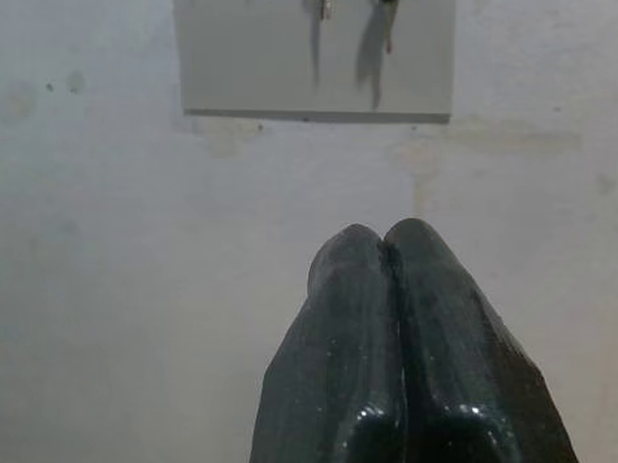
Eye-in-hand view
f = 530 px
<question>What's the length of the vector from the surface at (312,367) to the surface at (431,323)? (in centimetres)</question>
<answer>1.6</answer>
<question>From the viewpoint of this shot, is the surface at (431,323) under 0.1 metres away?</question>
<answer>yes</answer>
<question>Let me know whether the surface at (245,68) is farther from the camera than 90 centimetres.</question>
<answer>no</answer>
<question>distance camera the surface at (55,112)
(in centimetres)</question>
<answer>65.7</answer>
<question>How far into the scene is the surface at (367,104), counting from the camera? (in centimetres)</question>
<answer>52.0</answer>
